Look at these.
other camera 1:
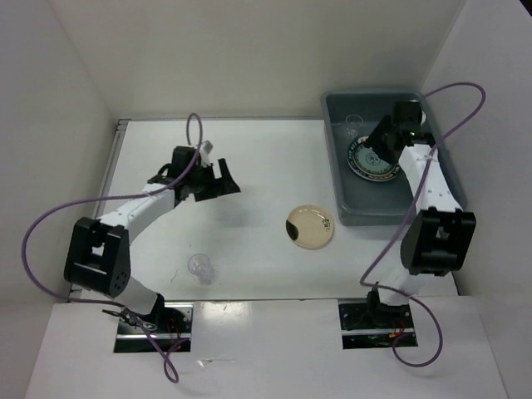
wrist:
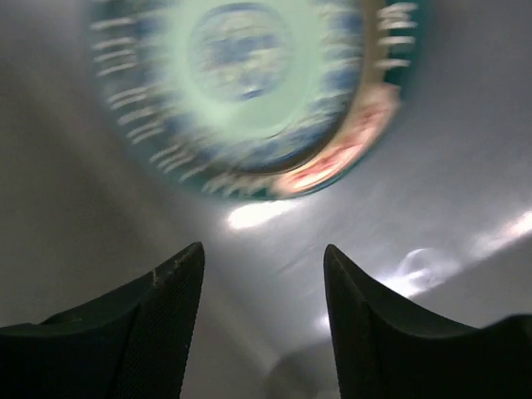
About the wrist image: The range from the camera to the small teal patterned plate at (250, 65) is 234 millimetres.
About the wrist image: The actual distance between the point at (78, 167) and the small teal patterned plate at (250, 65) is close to 155 millimetres.
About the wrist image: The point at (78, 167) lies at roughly 286 millimetres from the camera.
